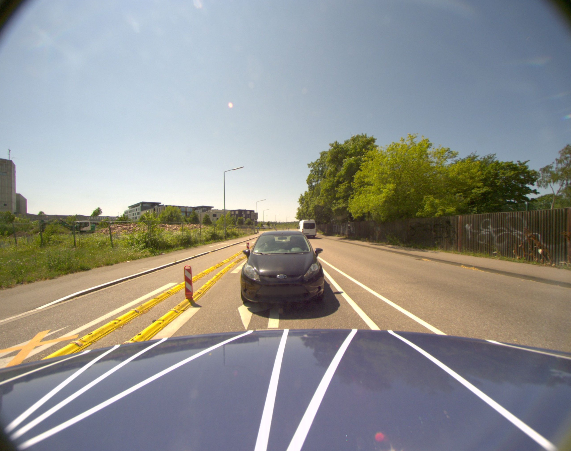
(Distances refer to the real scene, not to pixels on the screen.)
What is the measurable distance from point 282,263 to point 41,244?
68.4 ft

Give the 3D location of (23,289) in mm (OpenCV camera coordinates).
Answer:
(-7279, 1795, 5656)

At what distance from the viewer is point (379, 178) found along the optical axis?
46.7ft

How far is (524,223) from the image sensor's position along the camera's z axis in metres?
8.01

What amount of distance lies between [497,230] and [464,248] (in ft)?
5.93

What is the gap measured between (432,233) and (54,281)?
17.7 metres

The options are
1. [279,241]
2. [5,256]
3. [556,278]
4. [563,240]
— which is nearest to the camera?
[279,241]

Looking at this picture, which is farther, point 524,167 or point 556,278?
point 524,167

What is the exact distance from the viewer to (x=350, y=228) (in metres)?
25.4

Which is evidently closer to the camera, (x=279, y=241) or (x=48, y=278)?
(x=279, y=241)

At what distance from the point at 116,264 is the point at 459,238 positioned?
16.9m

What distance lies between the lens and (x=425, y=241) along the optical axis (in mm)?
13216

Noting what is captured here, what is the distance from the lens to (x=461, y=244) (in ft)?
35.0

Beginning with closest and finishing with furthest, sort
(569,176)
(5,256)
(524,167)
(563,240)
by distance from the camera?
(563,240)
(5,256)
(524,167)
(569,176)

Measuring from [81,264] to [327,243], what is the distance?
1705 cm

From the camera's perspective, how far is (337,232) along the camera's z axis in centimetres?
3155

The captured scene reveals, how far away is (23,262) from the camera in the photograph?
8327mm

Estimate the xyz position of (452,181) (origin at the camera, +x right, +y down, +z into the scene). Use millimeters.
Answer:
(11671, -3098, 14106)

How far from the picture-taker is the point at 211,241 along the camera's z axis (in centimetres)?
2016

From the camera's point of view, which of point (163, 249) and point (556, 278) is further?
point (163, 249)

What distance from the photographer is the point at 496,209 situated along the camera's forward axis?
4421 centimetres

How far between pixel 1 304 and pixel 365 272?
32.4ft

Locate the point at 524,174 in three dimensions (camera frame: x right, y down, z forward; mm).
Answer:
(51431, -10883, 43262)
